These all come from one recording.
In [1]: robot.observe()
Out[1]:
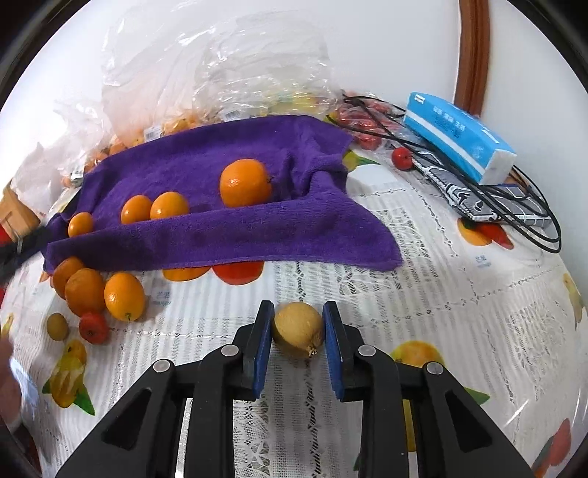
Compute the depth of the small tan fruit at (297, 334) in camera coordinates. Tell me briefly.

Around 0.100 meters.

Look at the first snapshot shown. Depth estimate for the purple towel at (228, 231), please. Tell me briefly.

Around 0.138 meters.

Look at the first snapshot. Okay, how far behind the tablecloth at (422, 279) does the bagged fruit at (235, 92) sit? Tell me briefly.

Around 0.113 meters, I think.

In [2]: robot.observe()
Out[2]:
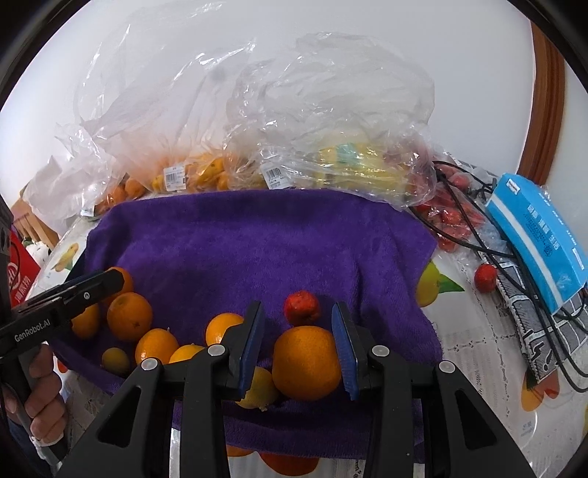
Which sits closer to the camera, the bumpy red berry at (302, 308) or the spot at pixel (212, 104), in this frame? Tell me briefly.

Closer: the bumpy red berry at (302, 308)

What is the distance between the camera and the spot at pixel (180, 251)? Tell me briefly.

About 0.215 meters from the camera.

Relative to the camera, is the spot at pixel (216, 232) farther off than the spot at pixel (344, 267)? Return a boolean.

true

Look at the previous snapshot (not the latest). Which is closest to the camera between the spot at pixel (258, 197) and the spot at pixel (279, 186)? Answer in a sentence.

The spot at pixel (258, 197) is the nearer one.

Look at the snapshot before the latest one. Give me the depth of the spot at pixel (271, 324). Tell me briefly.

About 0.108 meters from the camera.

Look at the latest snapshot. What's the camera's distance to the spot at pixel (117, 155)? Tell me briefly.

0.190 meters from the camera.

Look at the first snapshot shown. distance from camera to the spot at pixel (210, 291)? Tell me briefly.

0.141 meters from the camera.

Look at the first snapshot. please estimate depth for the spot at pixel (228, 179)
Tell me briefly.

Estimated at 0.158 meters.

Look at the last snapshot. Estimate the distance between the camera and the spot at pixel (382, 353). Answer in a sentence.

The spot at pixel (382, 353) sits about 0.075 meters away.

